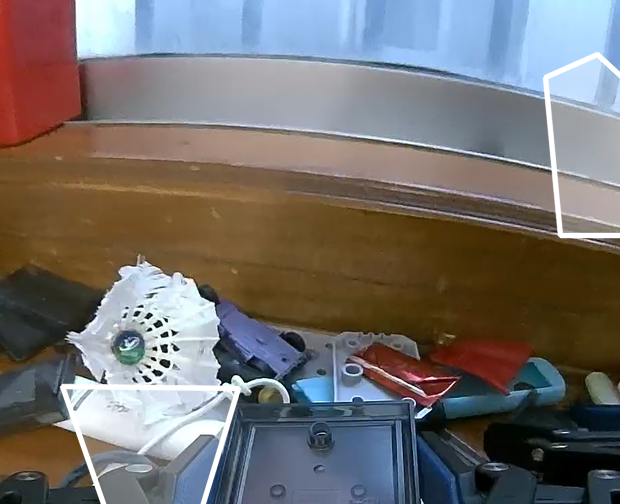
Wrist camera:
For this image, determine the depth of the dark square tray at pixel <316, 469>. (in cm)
11.9

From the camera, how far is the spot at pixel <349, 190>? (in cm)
27.3

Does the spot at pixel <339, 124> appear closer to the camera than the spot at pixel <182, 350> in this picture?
nope

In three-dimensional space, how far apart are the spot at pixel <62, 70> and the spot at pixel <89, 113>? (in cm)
5.7

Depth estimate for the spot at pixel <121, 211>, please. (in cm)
29.3

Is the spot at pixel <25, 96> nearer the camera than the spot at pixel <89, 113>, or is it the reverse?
spot at pixel <25, 96>

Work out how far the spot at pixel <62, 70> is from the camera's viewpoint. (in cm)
37.1

